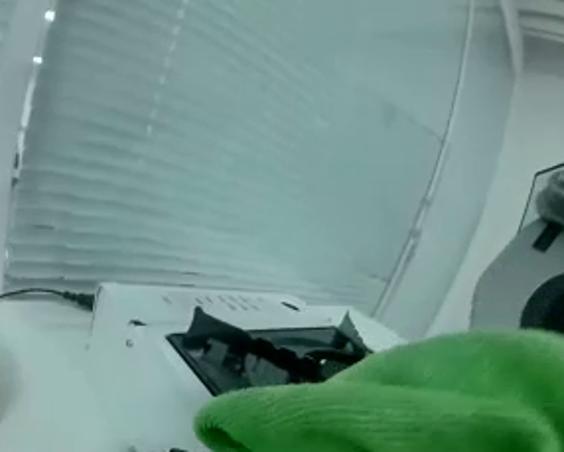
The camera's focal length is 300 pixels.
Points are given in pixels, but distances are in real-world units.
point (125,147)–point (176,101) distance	9.4 centimeters
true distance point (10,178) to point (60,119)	9.5 centimeters
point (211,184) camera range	46.2 centimeters
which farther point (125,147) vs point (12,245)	point (125,147)
